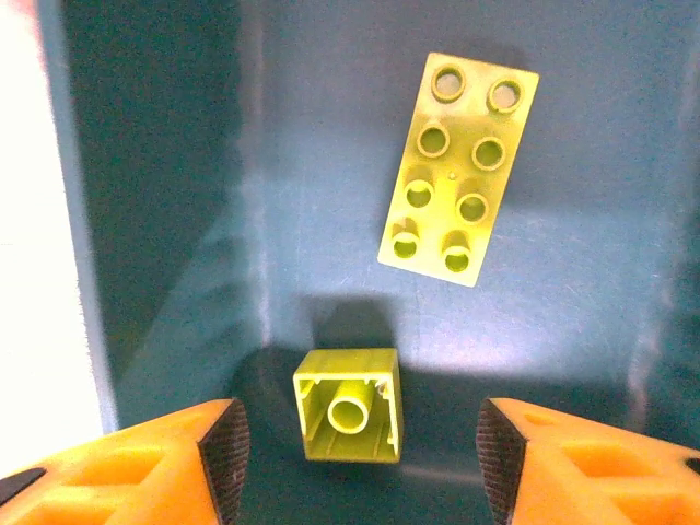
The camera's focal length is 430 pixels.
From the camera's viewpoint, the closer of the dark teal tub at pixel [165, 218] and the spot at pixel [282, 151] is the dark teal tub at pixel [165, 218].
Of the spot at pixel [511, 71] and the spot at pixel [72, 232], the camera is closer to the spot at pixel [72, 232].
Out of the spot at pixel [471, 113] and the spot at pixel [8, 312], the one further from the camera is the spot at pixel [8, 312].
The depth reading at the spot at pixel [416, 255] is thirteen centimetres.
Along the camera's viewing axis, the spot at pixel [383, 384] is fourteen centimetres out.
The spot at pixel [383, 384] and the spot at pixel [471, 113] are nine centimetres apart.
